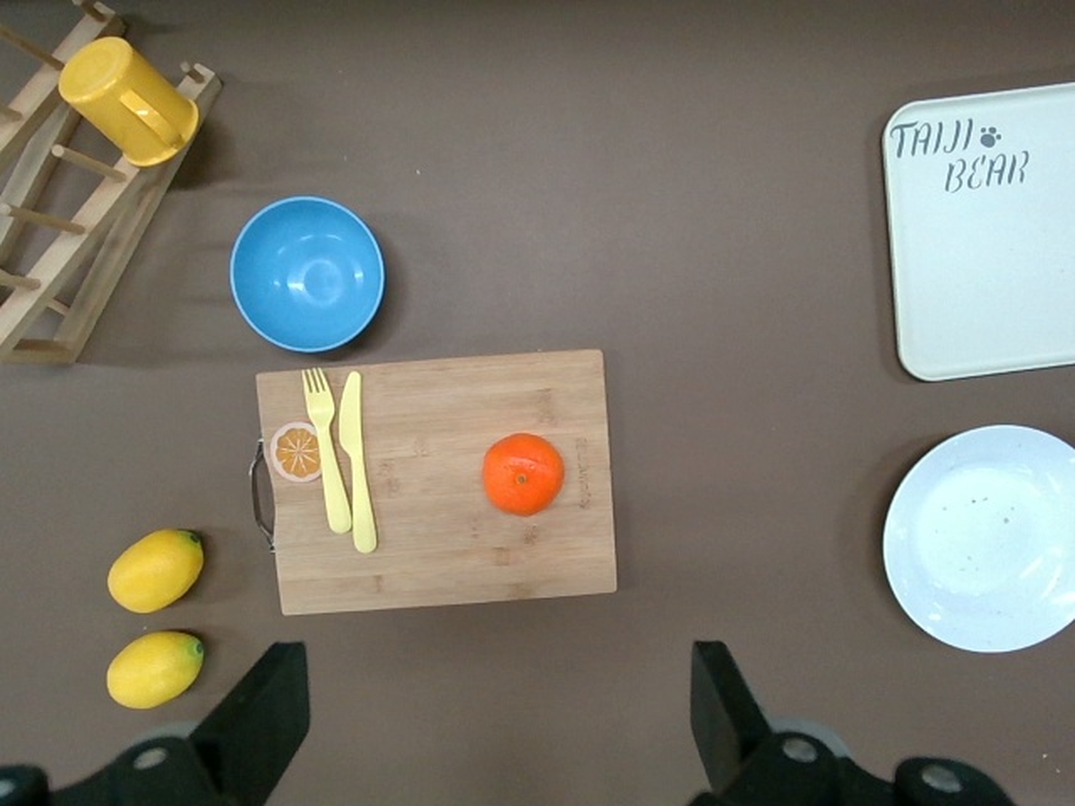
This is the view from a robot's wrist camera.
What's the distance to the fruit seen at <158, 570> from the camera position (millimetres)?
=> 588 mm
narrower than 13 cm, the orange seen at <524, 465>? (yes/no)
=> yes
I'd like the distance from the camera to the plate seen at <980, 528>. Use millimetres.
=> 644 mm
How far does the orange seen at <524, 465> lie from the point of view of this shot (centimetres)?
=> 56.8 cm
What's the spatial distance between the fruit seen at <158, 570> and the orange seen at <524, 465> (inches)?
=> 13.7 in
